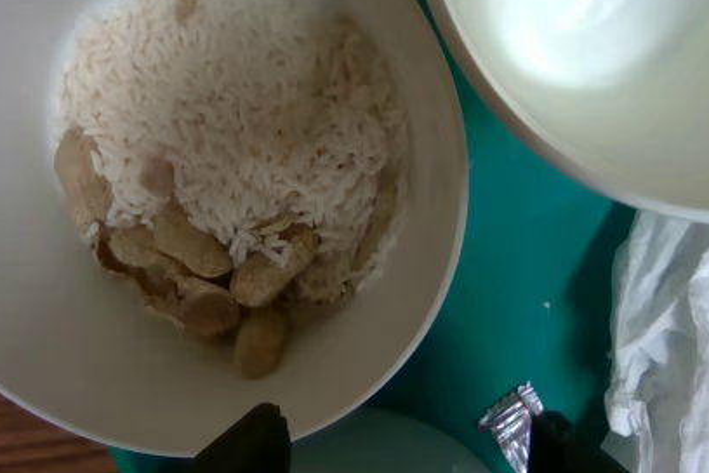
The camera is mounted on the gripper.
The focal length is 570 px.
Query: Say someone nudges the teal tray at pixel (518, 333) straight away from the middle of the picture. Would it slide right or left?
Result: right
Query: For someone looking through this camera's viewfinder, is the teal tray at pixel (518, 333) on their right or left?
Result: right
